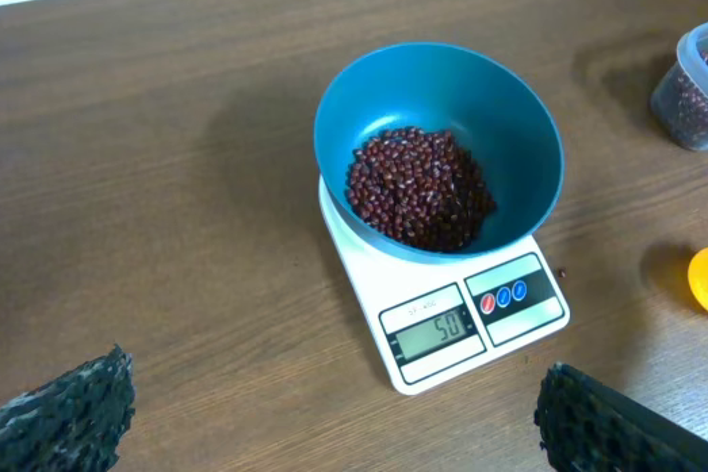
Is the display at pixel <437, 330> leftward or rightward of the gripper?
Right, judging by the image.
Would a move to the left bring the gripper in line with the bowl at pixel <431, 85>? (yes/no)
no
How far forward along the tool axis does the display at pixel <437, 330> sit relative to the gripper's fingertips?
The display at pixel <437, 330> is 189 millimeters ahead.
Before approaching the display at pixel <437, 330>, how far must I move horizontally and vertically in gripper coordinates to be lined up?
Shift 70 millimeters to the right and 139 millimeters down.
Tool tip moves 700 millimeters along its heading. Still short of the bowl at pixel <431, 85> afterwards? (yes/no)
no
